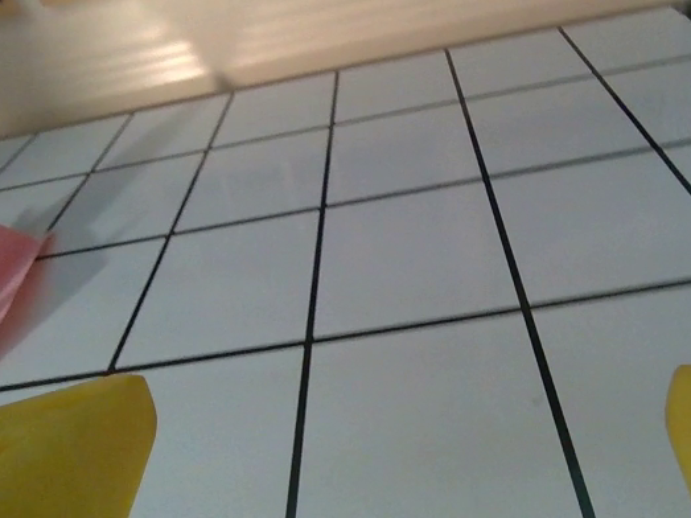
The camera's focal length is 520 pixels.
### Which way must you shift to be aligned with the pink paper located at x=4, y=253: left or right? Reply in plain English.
To center on the pink paper, the arm must translate left.

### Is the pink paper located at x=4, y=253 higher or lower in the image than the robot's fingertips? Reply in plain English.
In the image, the pink paper located at x=4, y=253 appears higher than the robot's fingertips.

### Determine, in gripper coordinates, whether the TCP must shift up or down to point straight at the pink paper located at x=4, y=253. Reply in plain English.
To aim directly at the pink paper located at x=4, y=253, the end effector must shift, in its own frame, down.

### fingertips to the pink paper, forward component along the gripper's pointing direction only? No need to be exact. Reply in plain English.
Depth-wise, along the approach, the pink paper lies in front of the fingers by 8 inches.

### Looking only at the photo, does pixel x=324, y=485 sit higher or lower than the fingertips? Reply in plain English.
In the photo, pixel x=324, y=485 appears lower than the fingertips.

